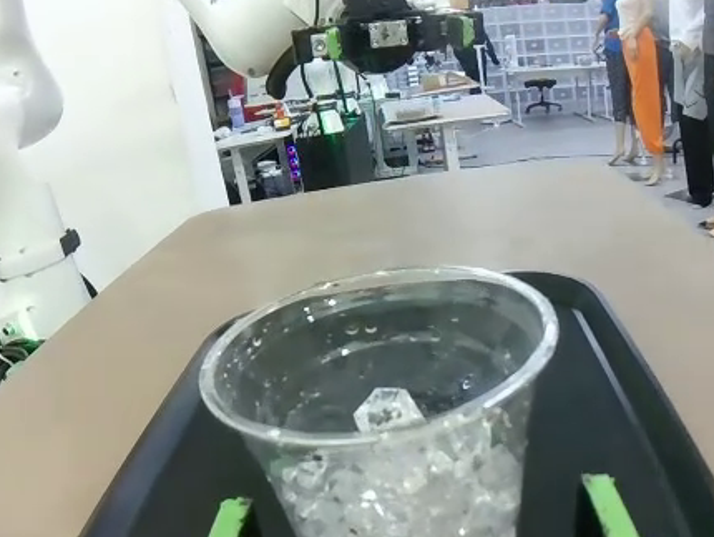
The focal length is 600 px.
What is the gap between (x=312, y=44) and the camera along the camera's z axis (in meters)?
0.421

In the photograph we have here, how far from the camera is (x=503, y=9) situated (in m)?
5.458

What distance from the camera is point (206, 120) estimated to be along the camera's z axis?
1801 millimetres

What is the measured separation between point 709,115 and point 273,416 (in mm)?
3140

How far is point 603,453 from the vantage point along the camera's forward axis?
243 mm

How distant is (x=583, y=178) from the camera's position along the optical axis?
695mm

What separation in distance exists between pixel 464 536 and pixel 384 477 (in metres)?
0.036

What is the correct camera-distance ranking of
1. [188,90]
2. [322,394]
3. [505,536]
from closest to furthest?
[505,536] < [322,394] < [188,90]

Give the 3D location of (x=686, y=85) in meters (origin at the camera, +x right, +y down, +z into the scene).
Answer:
(1.920, -1.105, 3.011)

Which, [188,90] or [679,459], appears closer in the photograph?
[679,459]

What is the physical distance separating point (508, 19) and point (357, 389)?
19.899ft

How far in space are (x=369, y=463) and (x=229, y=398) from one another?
1.72 inches

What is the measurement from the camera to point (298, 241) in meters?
0.626

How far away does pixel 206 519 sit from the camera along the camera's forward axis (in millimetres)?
248

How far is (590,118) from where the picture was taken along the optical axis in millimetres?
5662

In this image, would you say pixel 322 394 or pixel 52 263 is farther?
pixel 52 263

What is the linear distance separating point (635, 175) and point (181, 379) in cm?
391.0

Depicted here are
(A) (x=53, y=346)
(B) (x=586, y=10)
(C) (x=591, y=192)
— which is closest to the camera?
(A) (x=53, y=346)

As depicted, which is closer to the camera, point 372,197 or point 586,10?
point 372,197

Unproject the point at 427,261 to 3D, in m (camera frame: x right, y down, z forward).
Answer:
(0.061, -0.006, 0.508)

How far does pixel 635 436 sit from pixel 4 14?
2.498 feet

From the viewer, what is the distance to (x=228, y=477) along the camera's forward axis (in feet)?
0.903

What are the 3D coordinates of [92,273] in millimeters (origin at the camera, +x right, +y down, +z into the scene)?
(-863, 7, 1806)
